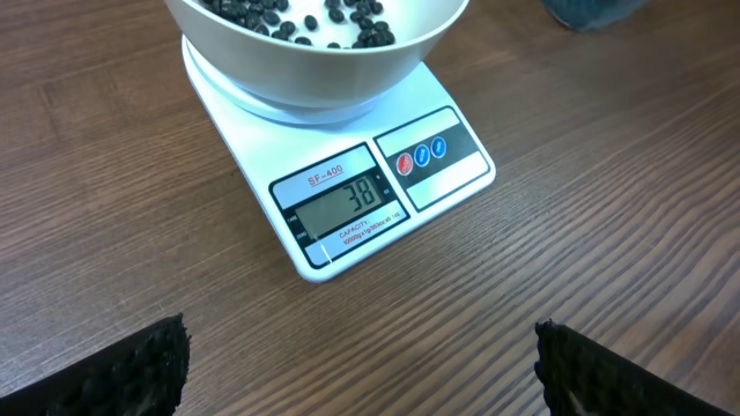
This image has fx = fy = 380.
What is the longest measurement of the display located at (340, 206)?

It measures roughly 4.9 centimetres.

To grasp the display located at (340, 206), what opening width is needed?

Approximately 1.9 centimetres.

